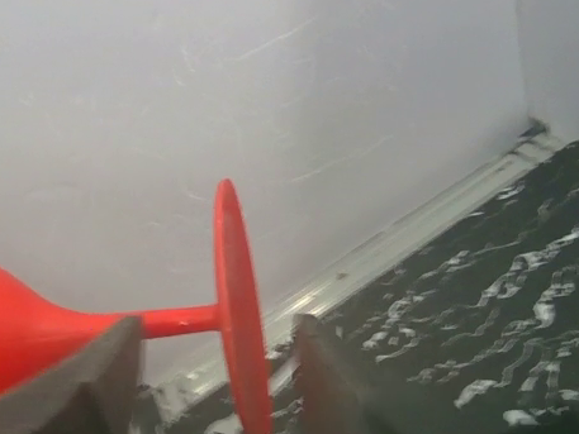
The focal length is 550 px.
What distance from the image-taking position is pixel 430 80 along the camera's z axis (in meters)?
0.775

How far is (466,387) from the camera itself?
0.616 metres

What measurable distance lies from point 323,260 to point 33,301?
28.49 inches

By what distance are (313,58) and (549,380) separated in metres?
0.439

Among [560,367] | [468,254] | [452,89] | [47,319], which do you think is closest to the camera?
[47,319]

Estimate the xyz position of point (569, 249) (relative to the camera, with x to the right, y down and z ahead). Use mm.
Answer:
(332, 41, 695)

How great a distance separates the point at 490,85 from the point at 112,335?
81.3 centimetres

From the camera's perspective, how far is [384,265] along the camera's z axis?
78.9 cm

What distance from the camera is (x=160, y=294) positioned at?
745mm

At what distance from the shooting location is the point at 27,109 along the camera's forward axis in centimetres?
53.9

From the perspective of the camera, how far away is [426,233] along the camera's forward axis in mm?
818

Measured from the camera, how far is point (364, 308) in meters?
0.737

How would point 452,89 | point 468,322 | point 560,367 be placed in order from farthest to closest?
point 452,89, point 468,322, point 560,367

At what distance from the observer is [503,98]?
85.9cm

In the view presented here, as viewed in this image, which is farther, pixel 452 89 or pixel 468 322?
pixel 452 89

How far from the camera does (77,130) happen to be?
575mm

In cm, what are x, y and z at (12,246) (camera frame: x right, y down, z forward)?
(-32.1, 3.3, 60.2)

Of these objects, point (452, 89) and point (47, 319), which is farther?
point (452, 89)

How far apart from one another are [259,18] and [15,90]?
268mm

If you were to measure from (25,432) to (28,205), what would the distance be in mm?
587

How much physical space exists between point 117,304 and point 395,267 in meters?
0.382

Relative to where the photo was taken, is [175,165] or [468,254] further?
[468,254]

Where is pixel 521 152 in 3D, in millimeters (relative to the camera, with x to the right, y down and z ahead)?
(345, -95, 877)
